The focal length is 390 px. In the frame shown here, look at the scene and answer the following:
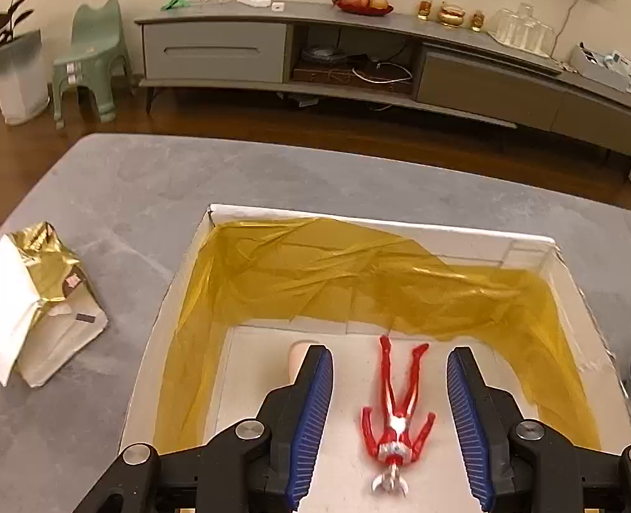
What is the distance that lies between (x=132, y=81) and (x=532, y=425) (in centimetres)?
208.1

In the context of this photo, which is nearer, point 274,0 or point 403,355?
point 403,355

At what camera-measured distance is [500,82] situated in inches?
46.92

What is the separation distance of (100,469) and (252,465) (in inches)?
8.96

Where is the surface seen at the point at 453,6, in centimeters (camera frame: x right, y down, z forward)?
(53.2, -106.9, 131.3)

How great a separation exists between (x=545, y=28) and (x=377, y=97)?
2.553 feet

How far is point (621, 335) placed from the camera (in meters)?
0.302

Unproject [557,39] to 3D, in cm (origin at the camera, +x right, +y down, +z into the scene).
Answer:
(105.4, -101.1, 130.0)

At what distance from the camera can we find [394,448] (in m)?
0.224

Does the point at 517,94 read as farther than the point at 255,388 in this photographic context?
Yes

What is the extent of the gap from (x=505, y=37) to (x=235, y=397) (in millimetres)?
1612

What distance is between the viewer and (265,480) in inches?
2.79

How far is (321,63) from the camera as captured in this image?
54.83 inches

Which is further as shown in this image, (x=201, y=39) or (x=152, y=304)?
(x=201, y=39)

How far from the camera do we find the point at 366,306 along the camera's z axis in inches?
10.81

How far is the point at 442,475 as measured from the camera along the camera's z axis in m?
0.222

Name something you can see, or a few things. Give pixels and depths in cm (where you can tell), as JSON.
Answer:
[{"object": "plant pot", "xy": [19, 73]}, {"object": "white cardboard box", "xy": [562, 275], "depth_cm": 20.4}, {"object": "TV cabinet", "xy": [402, 70], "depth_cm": 142.9}, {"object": "green stool", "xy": [91, 63], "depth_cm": 130.4}]

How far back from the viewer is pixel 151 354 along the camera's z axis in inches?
6.42
